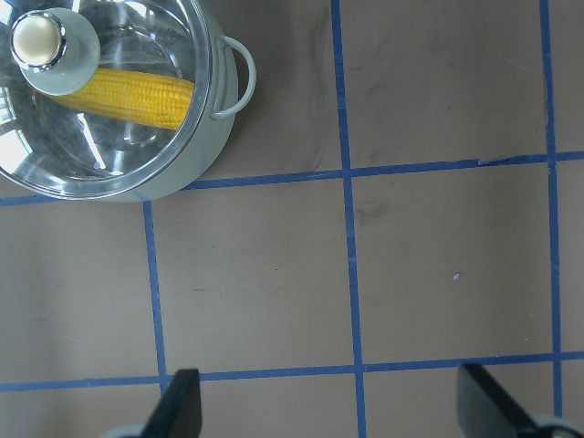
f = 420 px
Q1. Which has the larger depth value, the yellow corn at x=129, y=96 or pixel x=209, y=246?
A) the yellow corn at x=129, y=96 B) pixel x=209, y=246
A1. B

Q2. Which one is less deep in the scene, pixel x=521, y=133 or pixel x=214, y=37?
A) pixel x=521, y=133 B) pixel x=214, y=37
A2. B

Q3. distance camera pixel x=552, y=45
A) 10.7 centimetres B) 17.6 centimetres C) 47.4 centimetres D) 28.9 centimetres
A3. C

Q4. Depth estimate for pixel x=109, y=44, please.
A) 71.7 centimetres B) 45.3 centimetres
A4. B

